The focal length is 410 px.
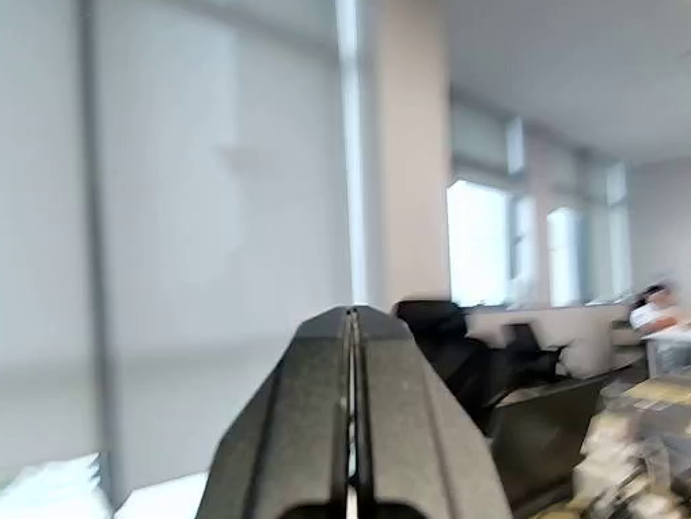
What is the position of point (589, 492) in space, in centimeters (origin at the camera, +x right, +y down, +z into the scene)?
(41.0, 39.0, 65.7)

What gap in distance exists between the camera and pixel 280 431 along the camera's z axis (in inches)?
2.36

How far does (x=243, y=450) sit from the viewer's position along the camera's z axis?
0.192 feet

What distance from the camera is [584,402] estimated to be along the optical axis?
0.74 meters

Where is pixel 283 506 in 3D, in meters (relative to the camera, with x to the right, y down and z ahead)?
(-0.008, 0.032, 0.051)

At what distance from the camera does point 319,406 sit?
0.06 meters

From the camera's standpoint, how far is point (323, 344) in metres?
0.07

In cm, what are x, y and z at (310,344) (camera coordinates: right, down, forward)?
(-0.6, 1.6, 7.4)

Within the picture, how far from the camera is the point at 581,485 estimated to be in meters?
0.69

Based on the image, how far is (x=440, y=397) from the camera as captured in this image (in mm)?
64

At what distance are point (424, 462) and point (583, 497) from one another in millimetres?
830

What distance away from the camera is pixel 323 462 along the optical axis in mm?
56

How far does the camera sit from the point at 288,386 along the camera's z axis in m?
0.07
